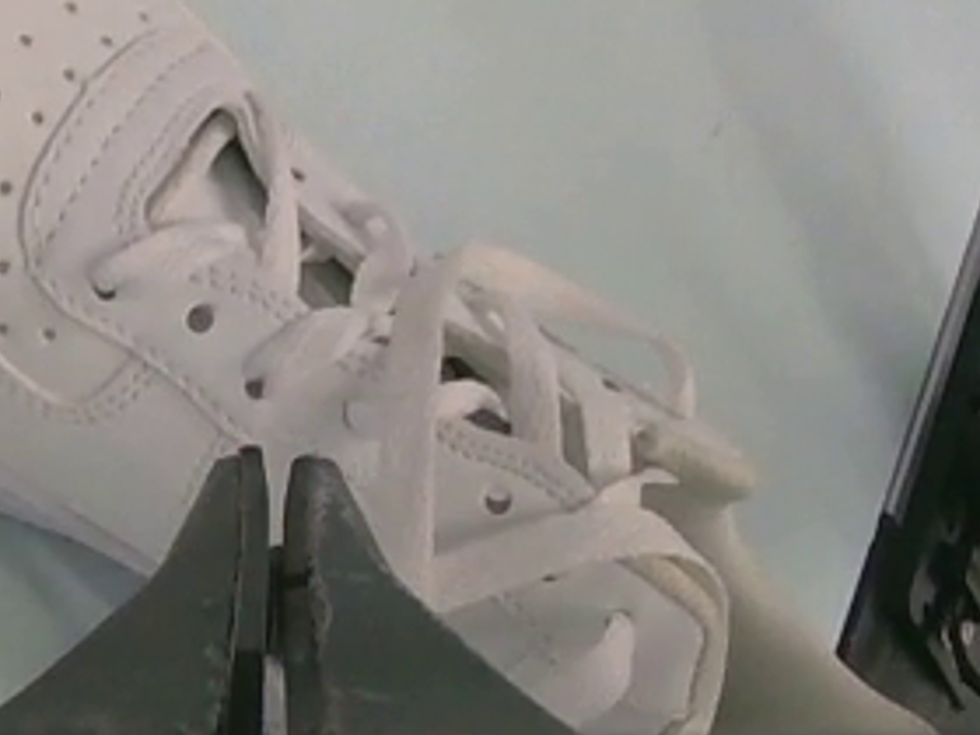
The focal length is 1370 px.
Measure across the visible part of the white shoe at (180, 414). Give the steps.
True span ≈ 7.5 cm
Edges: (85, 541), (352, 186)
Span in pixels = √((352 - 85)² + (541 - 186)²) = 444 px
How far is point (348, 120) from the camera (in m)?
0.334
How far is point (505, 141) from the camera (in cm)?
37.5
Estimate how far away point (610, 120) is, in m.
0.411
